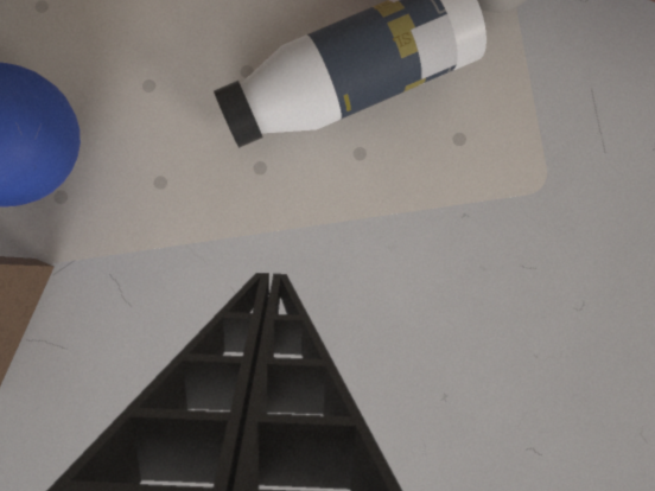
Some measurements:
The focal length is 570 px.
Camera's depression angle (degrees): 87°
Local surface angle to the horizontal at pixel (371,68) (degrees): 30°
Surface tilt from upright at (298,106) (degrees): 47°
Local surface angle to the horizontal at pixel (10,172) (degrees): 51°
